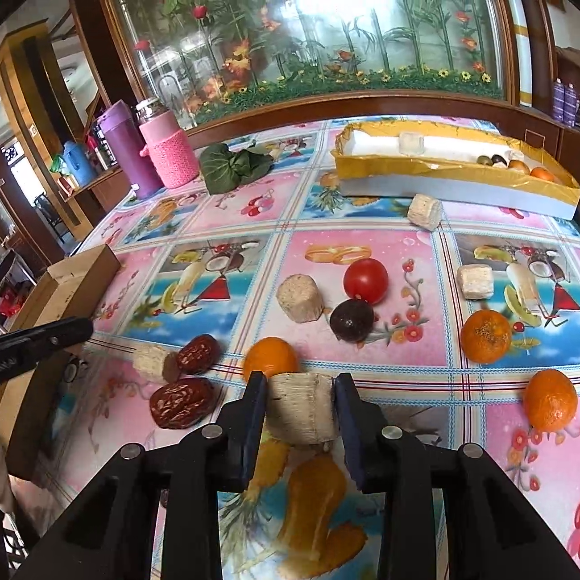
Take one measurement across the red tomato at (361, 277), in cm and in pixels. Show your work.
True size: about 2.9 cm
Edge pixels: (345, 272), (387, 287)
Apparent size = sqrt((387 - 345)^2 + (287 - 272)^2) = 45 px
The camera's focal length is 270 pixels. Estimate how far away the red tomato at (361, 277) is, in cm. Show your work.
Distance from the camera = focal length * true size / apparent size = 270 * 2.9 / 45 = 17.4 cm
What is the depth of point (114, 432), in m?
0.155
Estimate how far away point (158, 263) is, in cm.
27.9
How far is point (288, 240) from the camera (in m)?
0.243
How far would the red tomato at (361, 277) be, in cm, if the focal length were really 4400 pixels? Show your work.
Distance from the camera = focal length * true size / apparent size = 4400 * 2.9 / 45 = 283.6 cm
